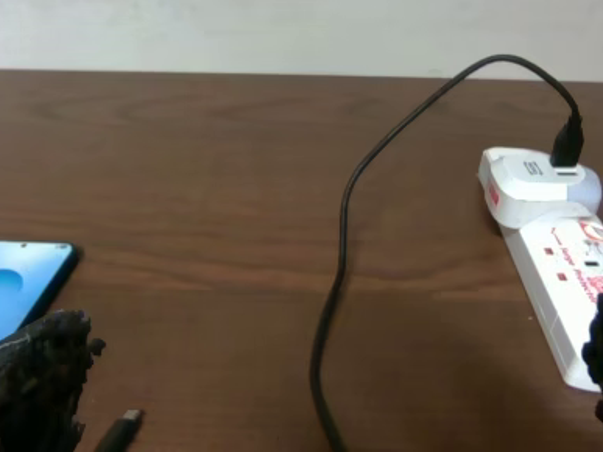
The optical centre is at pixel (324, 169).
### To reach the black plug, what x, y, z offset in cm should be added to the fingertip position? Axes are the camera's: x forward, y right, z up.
[22.8, 15.7, 5.3]

